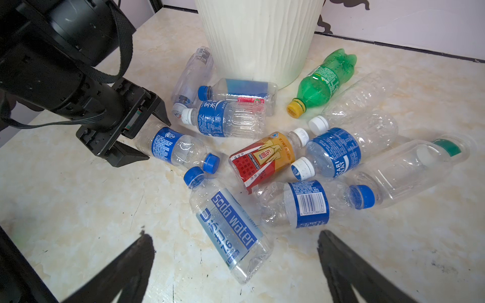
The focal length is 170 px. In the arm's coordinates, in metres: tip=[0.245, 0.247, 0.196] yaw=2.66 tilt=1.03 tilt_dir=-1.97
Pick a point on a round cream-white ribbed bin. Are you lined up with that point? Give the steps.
Round cream-white ribbed bin: pixel (258, 33)
Where the gripper would land if lowered straight down: (249, 249)
Gap right in the image: about 0.034 m
Gap up in the image: about 0.269 m
Image right, in the arm's axes = (cos(yaw), sin(yaw)) = (cos(2.66), sin(2.66)) = (-0.886, 0.463)
Image up, in the arm's axes = (-sin(yaw), cos(yaw)) = (-0.463, -0.886)
Move = gap right * image right + gap up * image up = 0.034 * (-0.886, 0.463) + 0.269 * (-0.463, -0.886) = (-0.155, -0.223) m
New position = tip + move = (0.245, 0.247) + (-0.155, -0.223) = (0.090, 0.024) m
Length of the move = sqrt((-0.155)^2 + (-0.223)^2) = 0.272 m
Lined up (within 0.02 m)? 0.272 >= 0.02, so no
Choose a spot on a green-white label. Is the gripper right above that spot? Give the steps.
Green-white label: pixel (322, 73)
Where the gripper would land if lowered straight down: (249, 249)
Gap right in the image: about 0.147 m
Gap up in the image: about 0.258 m
Image right, in the arm's axes = (cos(yaw), sin(yaw)) = (cos(2.66), sin(2.66)) = (-0.886, 0.463)
Image up, in the arm's axes = (-sin(yaw), cos(yaw)) = (-0.463, -0.886)
Move = gap right * image right + gap up * image up = 0.147 * (-0.886, 0.463) + 0.258 * (-0.463, -0.886) = (-0.250, -0.161) m
New position = tip + move = (0.245, 0.247) + (-0.250, -0.161) = (-0.005, 0.086) m
Length of the move = sqrt((-0.250)^2 + (-0.161)^2) = 0.297 m
Lined up (within 0.02 m)? 0.297 >= 0.02, so no
